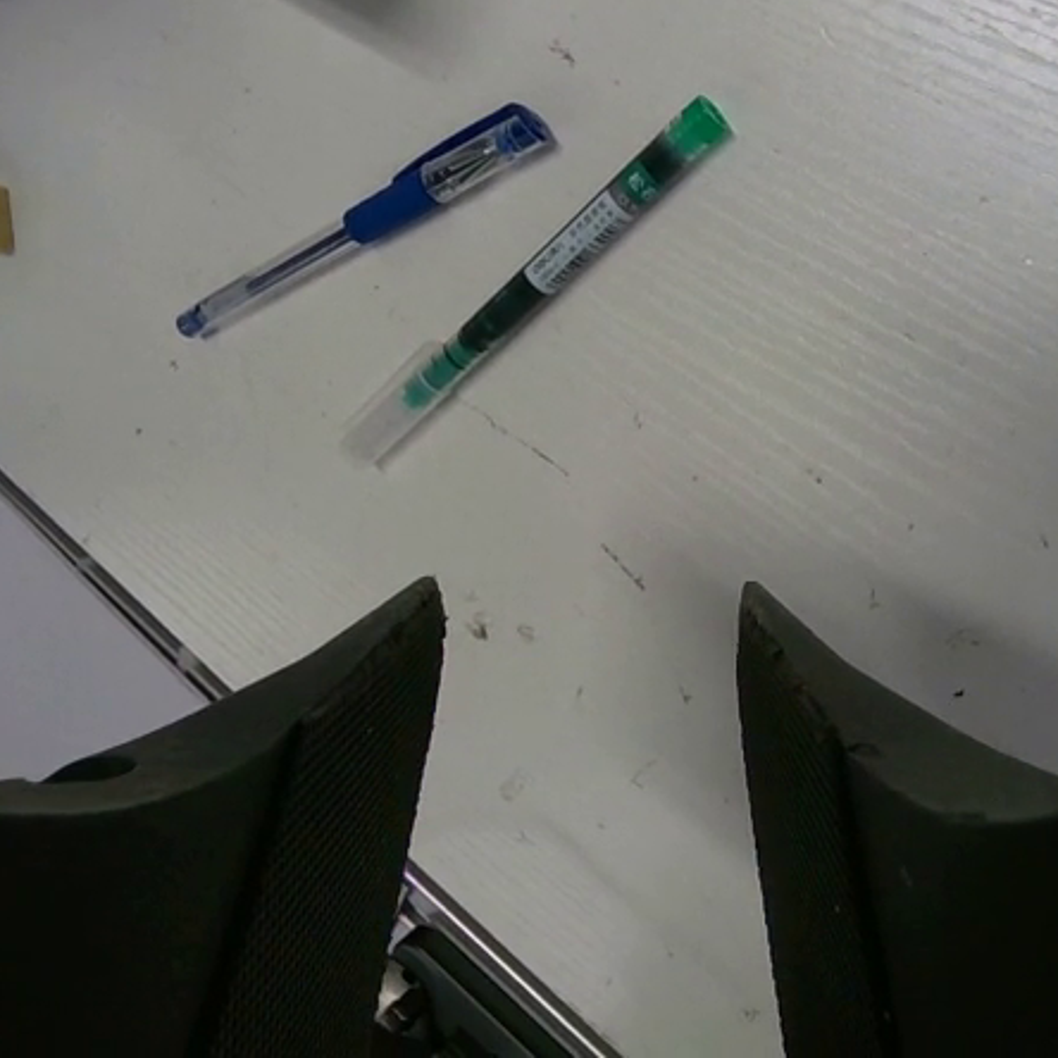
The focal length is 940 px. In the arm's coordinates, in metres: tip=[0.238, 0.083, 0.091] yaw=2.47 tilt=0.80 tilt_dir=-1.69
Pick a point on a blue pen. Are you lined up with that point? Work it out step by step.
Blue pen: pixel (496, 141)
Going straight down, the gripper lands at: (769, 500)
Gap right in the picture ~ -0.069 m
Gap up in the picture ~ 0.083 m
Picture right, in the arm's axes = (cos(yaw), sin(yaw)) = (cos(2.47), sin(2.47)) = (-0.783, 0.622)
Picture up, in the arm's axes = (-sin(yaw), cos(yaw)) = (-0.622, -0.783)
Move = gap right * picture right + gap up * picture up = -0.069 * (-0.783, 0.622) + 0.083 * (-0.622, -0.783) = (0.002, -0.108) m
Goal = tip + move = (0.238, 0.083) + (0.002, -0.108) = (0.240, -0.025) m
Distance to move = sqrt(0.002**2 + (-0.108)**2) = 0.108 m
Lined up (within 0.02 m)? 0.108 >= 0.02, so no
